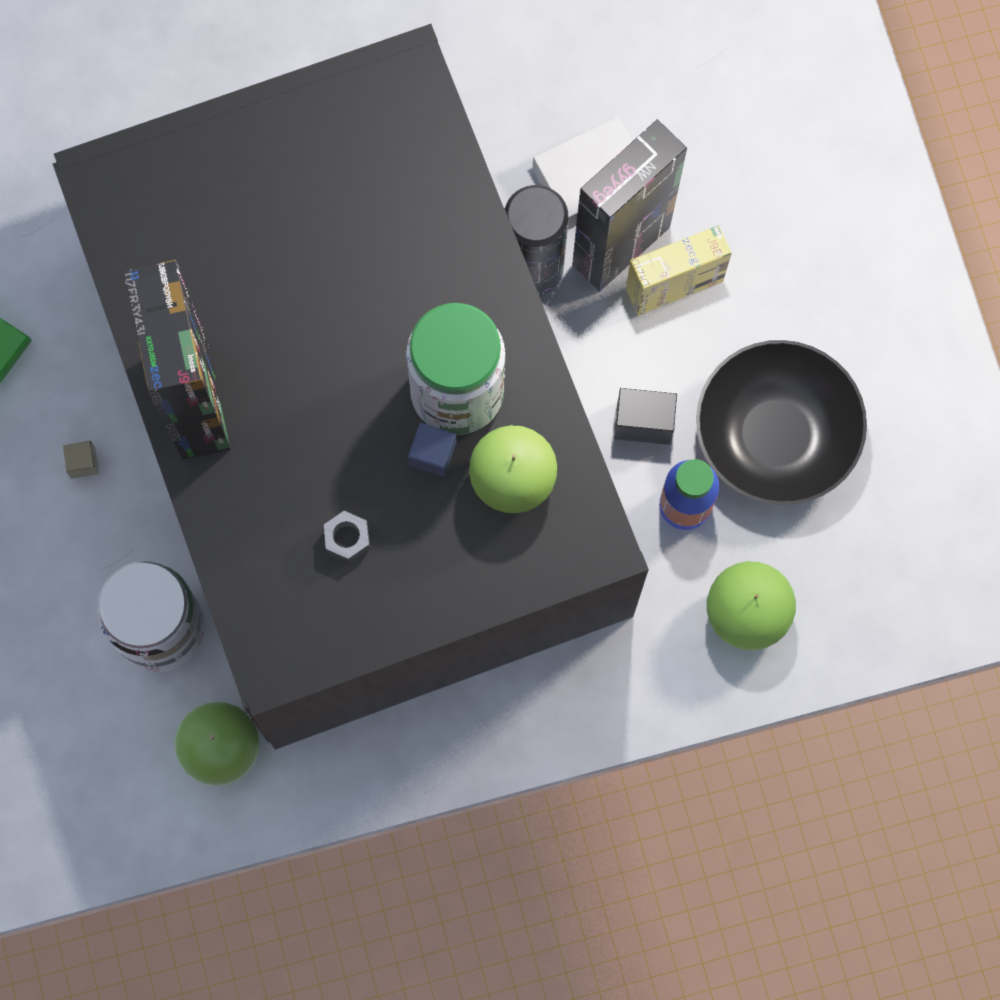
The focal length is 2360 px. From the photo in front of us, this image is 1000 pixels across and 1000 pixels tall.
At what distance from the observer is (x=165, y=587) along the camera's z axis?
187.4 cm

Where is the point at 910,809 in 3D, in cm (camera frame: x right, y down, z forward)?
(46.8, 35.3, 269.4)

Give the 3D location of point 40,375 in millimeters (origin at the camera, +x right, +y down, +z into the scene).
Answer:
(-393, -107, 2023)

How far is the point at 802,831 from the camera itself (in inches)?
105.83

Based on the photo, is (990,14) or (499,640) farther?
(990,14)

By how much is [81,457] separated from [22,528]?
0.080m

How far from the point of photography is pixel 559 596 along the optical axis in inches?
70.18

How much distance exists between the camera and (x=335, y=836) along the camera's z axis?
193.2 centimetres

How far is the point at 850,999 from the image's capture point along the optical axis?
8.677ft

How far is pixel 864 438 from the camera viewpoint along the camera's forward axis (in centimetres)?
197.1

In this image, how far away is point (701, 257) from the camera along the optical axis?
197.1cm

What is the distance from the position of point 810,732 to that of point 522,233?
39.18 inches

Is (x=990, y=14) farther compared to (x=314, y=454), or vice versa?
(x=990, y=14)

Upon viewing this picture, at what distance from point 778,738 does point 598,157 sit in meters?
0.913

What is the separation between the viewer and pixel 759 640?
1921 mm

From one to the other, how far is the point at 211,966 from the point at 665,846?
0.529 metres

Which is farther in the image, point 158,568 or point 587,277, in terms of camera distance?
point 587,277
